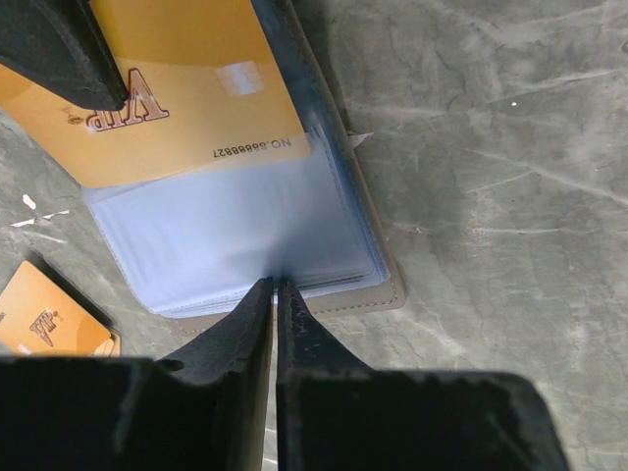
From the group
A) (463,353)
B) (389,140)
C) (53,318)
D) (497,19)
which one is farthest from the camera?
(53,318)

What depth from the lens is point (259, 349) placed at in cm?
8.3

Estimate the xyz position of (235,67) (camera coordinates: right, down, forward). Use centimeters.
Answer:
(-1.9, -4.2, 10.4)

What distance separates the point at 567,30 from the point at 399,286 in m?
0.09

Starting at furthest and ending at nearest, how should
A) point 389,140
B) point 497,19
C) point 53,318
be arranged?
point 53,318
point 389,140
point 497,19

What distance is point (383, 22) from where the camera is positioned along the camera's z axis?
0.353ft

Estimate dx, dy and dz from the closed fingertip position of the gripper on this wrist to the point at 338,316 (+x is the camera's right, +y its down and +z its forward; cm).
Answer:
(2.2, 1.3, 1.5)

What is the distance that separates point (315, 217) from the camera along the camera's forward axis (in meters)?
0.13

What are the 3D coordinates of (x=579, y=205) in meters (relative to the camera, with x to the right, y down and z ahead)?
(0.073, -0.008, 0.119)

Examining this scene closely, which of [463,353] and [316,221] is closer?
[316,221]

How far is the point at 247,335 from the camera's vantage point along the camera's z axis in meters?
0.09

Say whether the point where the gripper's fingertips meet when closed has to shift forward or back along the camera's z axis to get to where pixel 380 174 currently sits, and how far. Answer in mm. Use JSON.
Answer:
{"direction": "back", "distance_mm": 19}

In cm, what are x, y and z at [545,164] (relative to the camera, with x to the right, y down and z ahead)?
(6.2, -1.9, 11.5)

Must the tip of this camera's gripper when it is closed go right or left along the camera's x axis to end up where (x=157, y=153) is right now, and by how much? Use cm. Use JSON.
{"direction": "left", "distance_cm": 3.3}

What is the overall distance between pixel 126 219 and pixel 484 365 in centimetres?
13.9

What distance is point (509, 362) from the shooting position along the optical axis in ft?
0.50

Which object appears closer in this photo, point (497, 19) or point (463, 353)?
point (497, 19)

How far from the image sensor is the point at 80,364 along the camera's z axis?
3.3 centimetres

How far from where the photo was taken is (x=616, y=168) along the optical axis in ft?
0.36

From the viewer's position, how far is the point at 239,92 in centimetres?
10.8

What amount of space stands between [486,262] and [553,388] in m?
0.06

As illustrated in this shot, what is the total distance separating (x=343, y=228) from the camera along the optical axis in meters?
0.13

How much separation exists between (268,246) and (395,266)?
1.71 inches

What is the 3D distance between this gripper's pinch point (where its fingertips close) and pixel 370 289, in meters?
0.03

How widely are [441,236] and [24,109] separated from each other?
129 mm

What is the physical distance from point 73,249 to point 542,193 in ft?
0.61
